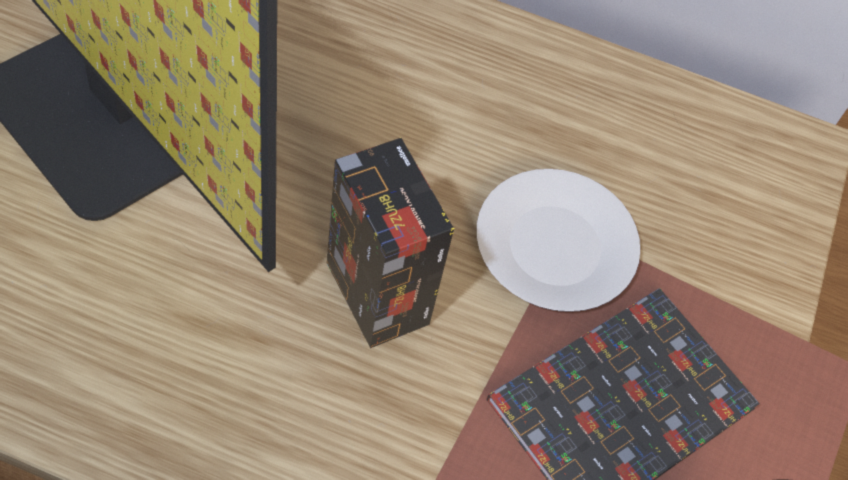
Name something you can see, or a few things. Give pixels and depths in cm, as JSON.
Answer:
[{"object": "box", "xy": [386, 241], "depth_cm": 92.0}]

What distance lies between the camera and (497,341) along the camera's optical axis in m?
1.082

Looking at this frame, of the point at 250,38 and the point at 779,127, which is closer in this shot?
the point at 250,38

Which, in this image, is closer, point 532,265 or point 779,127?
point 532,265

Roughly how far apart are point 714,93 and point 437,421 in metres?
0.513

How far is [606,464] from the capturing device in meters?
1.015

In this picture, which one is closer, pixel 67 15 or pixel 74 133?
pixel 67 15

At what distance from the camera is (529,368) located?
3.510 ft

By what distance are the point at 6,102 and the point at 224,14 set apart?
1.558 ft

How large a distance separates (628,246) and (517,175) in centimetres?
13.3

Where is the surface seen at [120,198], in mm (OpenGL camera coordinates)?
(-294, 40, -1105)

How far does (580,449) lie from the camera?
3.344 feet

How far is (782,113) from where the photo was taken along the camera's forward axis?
1.270m

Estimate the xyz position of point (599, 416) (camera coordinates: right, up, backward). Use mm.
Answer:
(160, -161, -1038)

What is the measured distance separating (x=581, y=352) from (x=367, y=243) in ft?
0.819

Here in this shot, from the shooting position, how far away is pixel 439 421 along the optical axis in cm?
103.3

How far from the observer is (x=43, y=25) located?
1.217 metres

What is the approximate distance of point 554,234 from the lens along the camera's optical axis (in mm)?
1146
